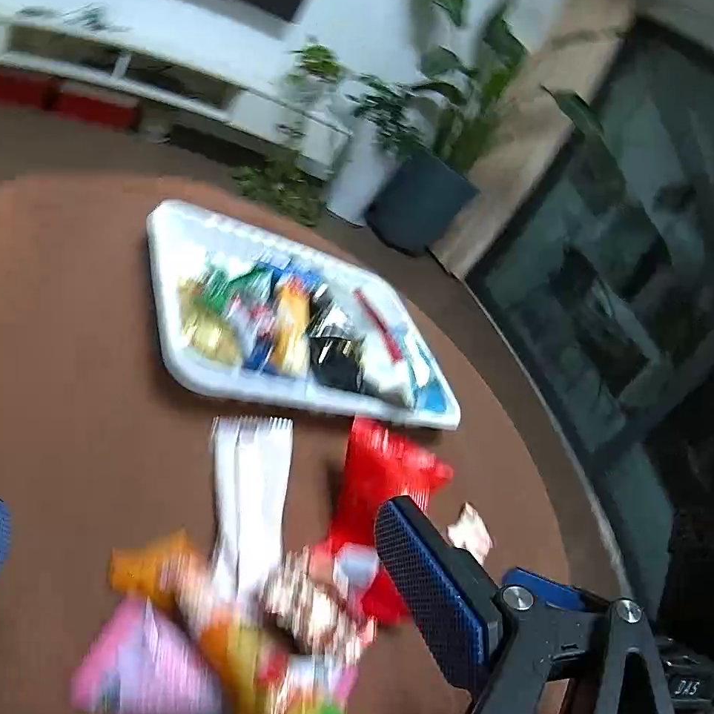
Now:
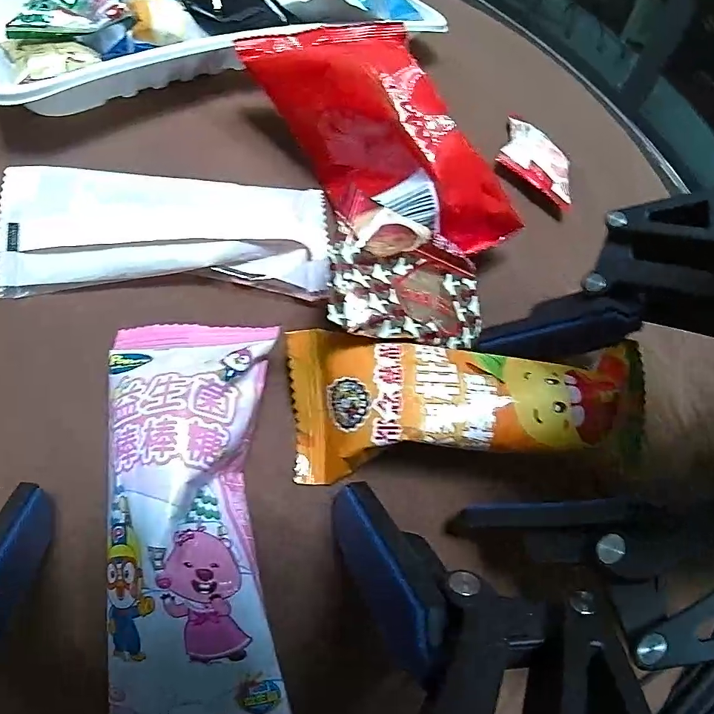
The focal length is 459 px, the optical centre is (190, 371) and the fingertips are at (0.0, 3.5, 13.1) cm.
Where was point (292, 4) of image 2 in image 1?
[371, 379]
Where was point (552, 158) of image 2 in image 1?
[479, 544]
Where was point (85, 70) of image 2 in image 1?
[233, 372]
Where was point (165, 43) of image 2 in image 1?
[285, 374]
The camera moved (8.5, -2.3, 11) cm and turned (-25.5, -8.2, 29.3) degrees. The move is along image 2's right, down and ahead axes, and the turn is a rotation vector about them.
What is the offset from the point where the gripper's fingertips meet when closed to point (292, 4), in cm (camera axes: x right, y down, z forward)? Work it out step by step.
Same point in image 1: (371, 379)
Lens distortion: too large to triangulate
Estimated depth ≈ 18.0 cm
Right of the camera ≈ 5.4 cm
Down from the camera ≈ -19.4 cm
Offset = (right, down, depth) - fingertips = (5.4, -19.4, 18.0) - (0.0, 3.5, 13.1) = (5.4, -22.9, 4.9) cm
If I closed now, would that point be between the fingertips? no
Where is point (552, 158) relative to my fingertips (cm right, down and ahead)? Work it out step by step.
Same point in image 1: (479, 544)
Lens distortion: too large to triangulate
Estimated depth ≈ 18.0 cm
Right of the camera ≈ 21.0 cm
Down from the camera ≈ -12.4 cm
Offset = (right, down, depth) - fingertips = (21.0, -12.4, 18.0) - (0.0, 3.5, 13.1) = (21.0, -15.9, 4.9) cm
If I closed now, would that point be between the fingertips? no
